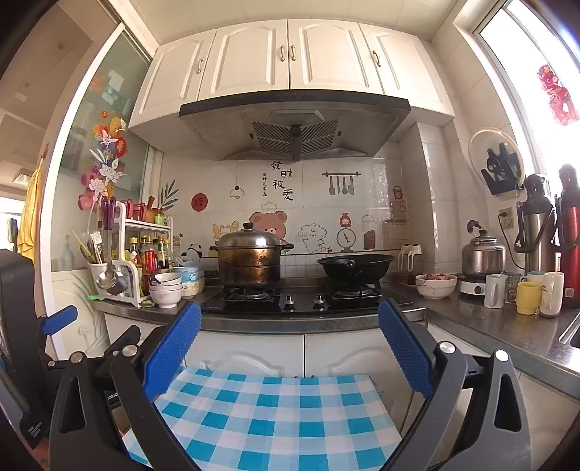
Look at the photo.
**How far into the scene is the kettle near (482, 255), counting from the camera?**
57.1 cm.

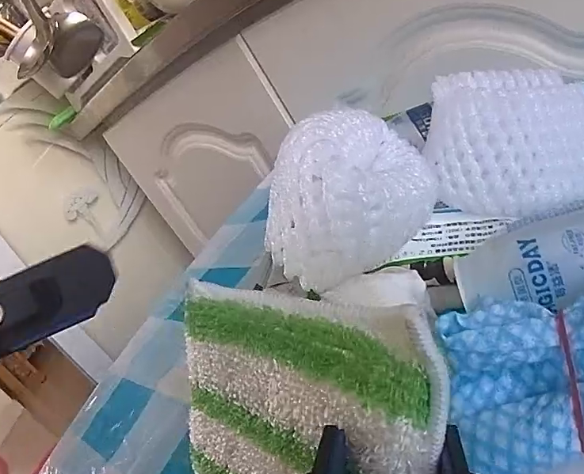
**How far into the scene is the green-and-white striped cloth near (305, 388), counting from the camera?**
12.7 cm.

